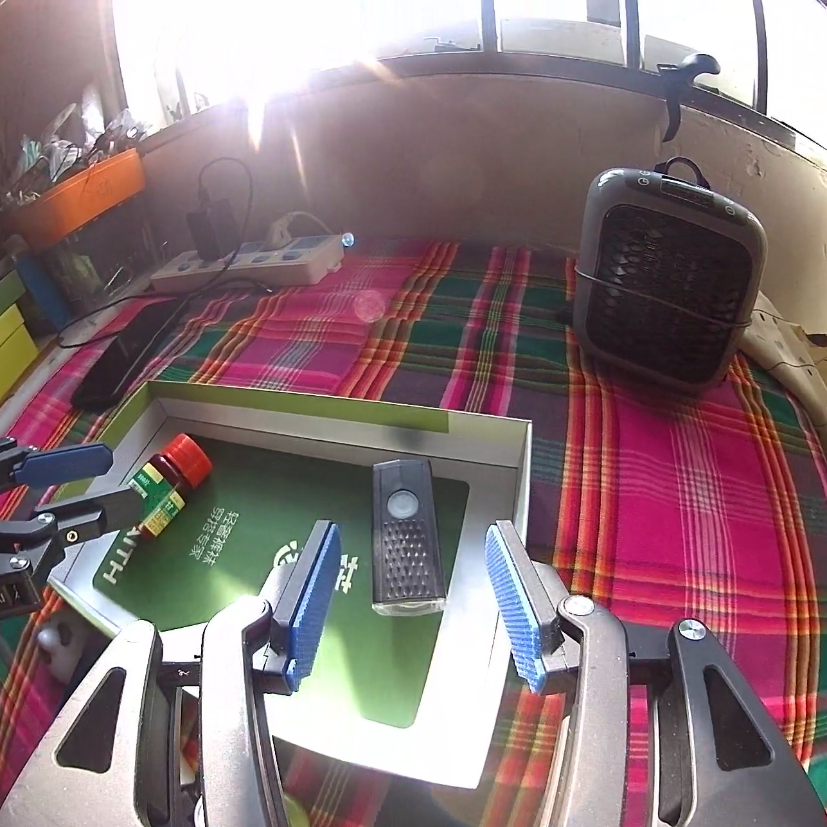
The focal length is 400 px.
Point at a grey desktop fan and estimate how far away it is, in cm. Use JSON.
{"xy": [670, 277], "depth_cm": 17.4}
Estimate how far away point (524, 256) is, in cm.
36.1
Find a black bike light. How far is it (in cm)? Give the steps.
Location: (406, 537)
Opposite edges: (372, 537), (437, 537)
Apparent size = 437 - 372 = 65 px
True size ≈ 2.6 cm
Depth = focal length × true size / apparent size = 400 × 2.6 / 65 = 16.0 cm
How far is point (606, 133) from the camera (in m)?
0.253
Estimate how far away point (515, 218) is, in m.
0.355
